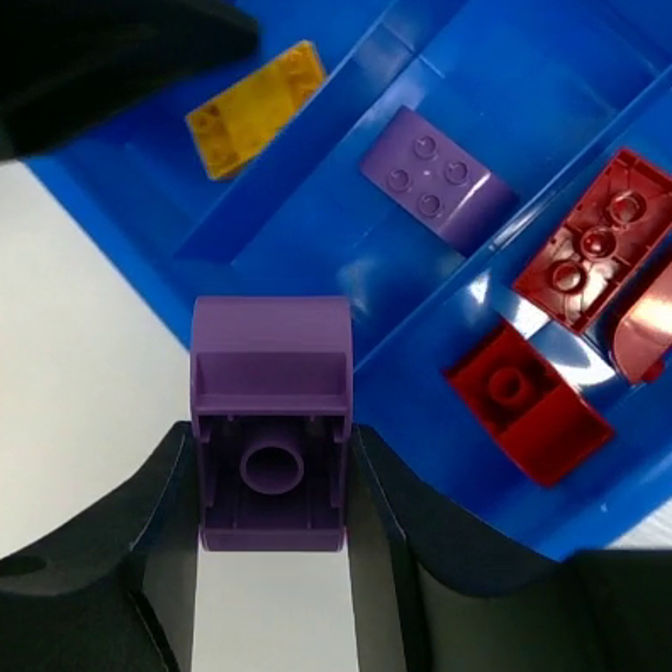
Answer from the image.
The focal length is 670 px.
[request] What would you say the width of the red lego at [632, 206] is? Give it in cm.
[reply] 3.0
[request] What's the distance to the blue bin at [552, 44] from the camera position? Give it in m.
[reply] 0.261
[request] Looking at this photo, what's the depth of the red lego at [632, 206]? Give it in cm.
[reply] 23.8
